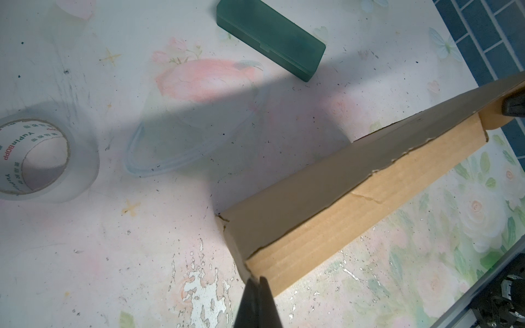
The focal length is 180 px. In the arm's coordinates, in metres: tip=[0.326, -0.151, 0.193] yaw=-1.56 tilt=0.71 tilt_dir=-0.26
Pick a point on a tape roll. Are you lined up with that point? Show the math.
Tape roll: at (41, 175)
Spot straight below the gripper: (224, 244)
Offset right in the image ≈ -0.238 m
Offset up in the image ≈ 0.088 m
Image right, in the arm's axes = (cos(yaw), sin(yaw)) = (cos(-1.56), sin(-1.56)) = (0.011, -1.000)
Image up, in the arm's axes = (-sin(yaw), cos(yaw)) = (1.000, 0.011)
Move = offset right × image right + offset up × image up = -0.238 × (0.011, -1.000) + 0.088 × (1.000, 0.011) = (0.085, 0.239) m
Target = tip + move = (0.326, -0.151) + (0.085, 0.239) = (0.411, 0.088) m
Length of the move = √(0.085² + 0.239²) = 0.254 m
Lined up (within 0.02 m)? 0.254 ≥ 0.02, so no
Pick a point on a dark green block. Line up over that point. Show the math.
Dark green block: at (261, 28)
Spot straight below the gripper: (224, 244)
Offset right in the image ≈ 0.051 m
Offset up in the image ≈ 0.343 m
Image right, in the arm's axes = (cos(yaw), sin(yaw)) = (cos(-1.56), sin(-1.56)) = (0.011, -1.000)
Image up, in the arm's axes = (-sin(yaw), cos(yaw)) = (1.000, 0.011)
Move = offset right × image right + offset up × image up = 0.051 × (0.011, -1.000) + 0.343 × (1.000, 0.011) = (0.344, -0.047) m
Target = tip + move = (0.326, -0.151) + (0.344, -0.047) = (0.670, -0.198) m
Length of the move = √(0.344² + (-0.047)²) = 0.347 m
Lined up already (within 0.02 m)? 0.347 ≥ 0.02, so no
